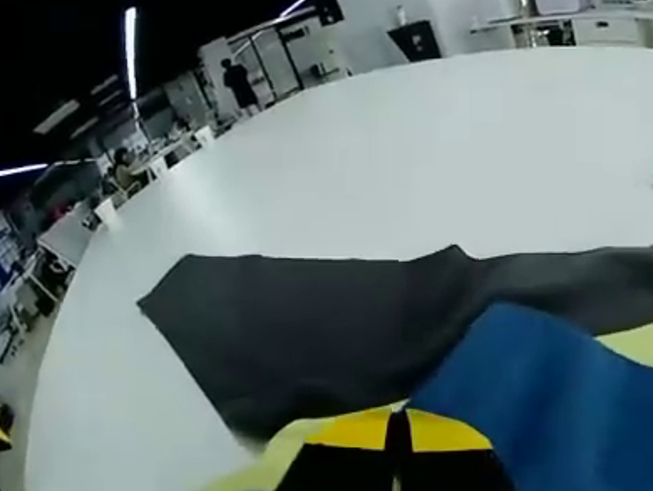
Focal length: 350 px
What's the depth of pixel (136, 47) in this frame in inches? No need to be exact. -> 157
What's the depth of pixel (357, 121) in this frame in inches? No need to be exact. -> 23
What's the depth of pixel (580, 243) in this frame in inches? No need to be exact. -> 6
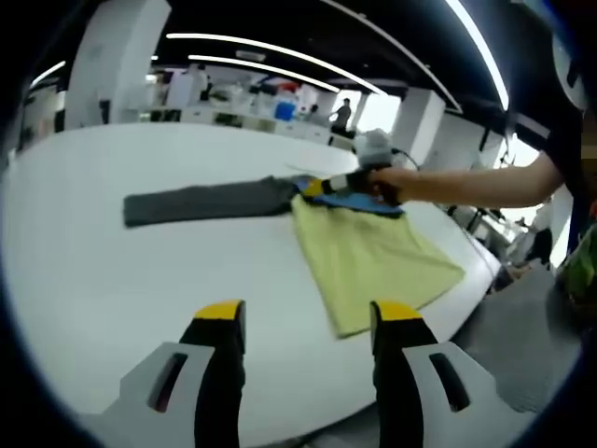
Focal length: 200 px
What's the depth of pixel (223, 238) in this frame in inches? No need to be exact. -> 10
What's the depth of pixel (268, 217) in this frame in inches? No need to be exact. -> 13
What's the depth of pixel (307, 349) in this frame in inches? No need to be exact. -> 6
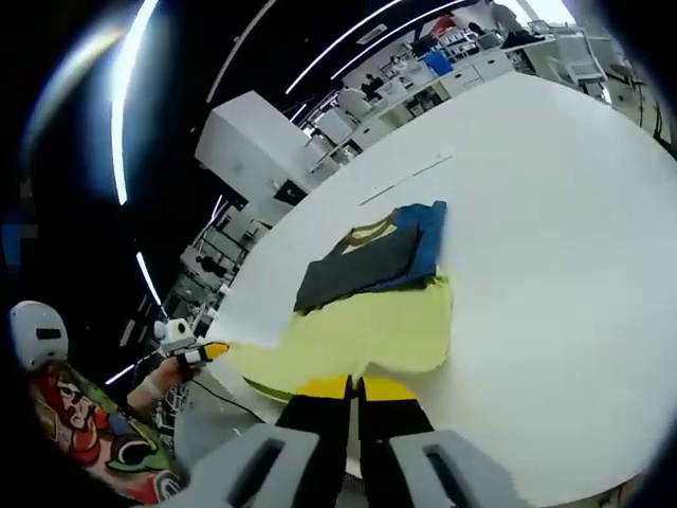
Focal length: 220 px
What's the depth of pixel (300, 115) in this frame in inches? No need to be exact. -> 196
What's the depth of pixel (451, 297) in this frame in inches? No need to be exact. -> 9
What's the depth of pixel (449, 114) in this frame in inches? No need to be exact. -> 24
